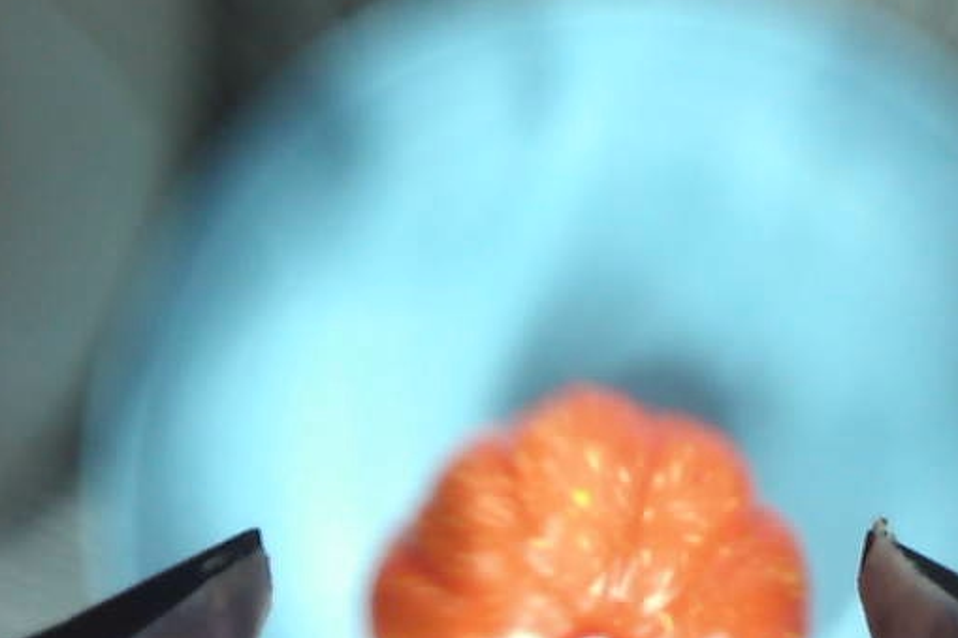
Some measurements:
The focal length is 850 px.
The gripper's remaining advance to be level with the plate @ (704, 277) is 2.7 inches.
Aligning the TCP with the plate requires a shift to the right.
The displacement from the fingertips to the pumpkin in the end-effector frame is 0.1 inches right, 0.3 inches down and 0.1 inches back.
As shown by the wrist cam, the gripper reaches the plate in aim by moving up.
